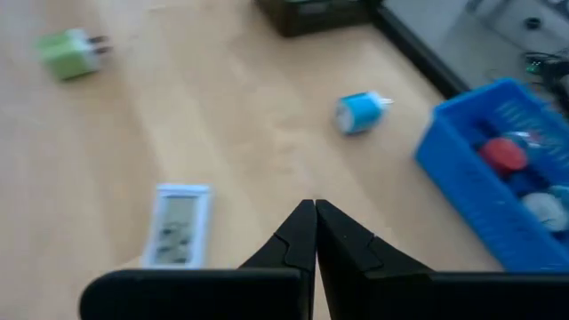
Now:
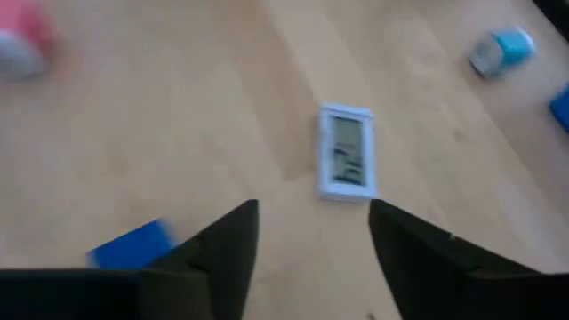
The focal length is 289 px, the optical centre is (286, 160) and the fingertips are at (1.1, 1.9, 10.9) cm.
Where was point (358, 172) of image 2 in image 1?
[185, 249]
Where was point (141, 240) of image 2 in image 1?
out of view
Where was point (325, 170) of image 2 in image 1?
[149, 253]
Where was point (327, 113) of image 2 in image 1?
[163, 194]
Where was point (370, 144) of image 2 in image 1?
[203, 218]
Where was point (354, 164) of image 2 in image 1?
[183, 241]
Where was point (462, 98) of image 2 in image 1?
[323, 157]
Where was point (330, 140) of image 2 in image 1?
[160, 221]
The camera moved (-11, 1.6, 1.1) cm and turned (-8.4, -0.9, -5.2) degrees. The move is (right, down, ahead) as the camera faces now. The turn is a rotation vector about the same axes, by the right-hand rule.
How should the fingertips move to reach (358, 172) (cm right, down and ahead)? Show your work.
Same point in image 1: (185, 249)
Lens distortion: small
Corrected for the turn = (185, 249) rotated by (8.4, 0.9, 5.2) degrees = (188, 195)
Disparity in x = 188 - 358 = -170 px
Pixels from centre = 188 - 286 = -98 px
Depth = (focal length * move right - pixels from centre * move ahead) / disparity = (289 * (-11) - (-98) * 1.1) / (-170) = (-3179 - (-107.8)) / (-170) = -3071.2 / (-170) = 18.1 cm
Right of the camera = (x - centre x) * depth / focal length = (358 - 286) * 18.1 / 289 = 4.5 cm
Down from the camera = (y - centre y) * depth / focal length = (172 - 160) * 18.1 / 289 = 0.8 cm
Offset = (right, down, depth) - fingertips = (4.5, 0.8, 18.1) - (1.1, 1.9, 10.9) = (3.4, -1.1, 7.2) cm
If I closed now, would that point be between the fingertips? no
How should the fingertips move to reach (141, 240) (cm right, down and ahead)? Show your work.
Same point in image 1: out of view, so can't triangulate
Depth by eye: about 13.9 cm
Right of the camera = (x - centre x) * depth / focal length = (141 - 286) * 13.9 / 289 = -7.0 cm
Down from the camera = (y - centre y) * depth / focal length = (240 - 160) * 13.9 / 289 = 3.8 cm
Offset = (right, down, depth) - fingertips = (-7.0, 3.8, 13.9) - (1.1, 1.9, 10.9) = (-8.1, 1.9, 3.0) cm
If I closed now, would that point be between the fingertips? no
